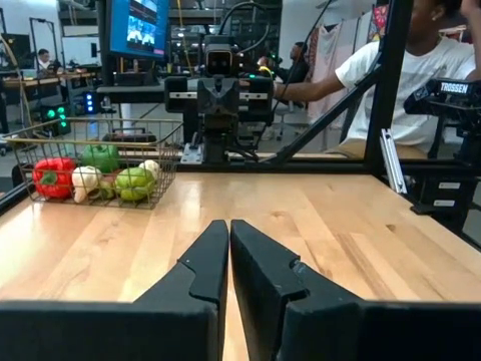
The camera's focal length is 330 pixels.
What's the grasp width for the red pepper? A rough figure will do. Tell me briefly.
0.07 m, roughly.

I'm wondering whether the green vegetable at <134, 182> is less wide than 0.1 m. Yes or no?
yes

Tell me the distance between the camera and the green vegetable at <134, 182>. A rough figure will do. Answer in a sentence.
It's roughly 0.58 m from the lens.

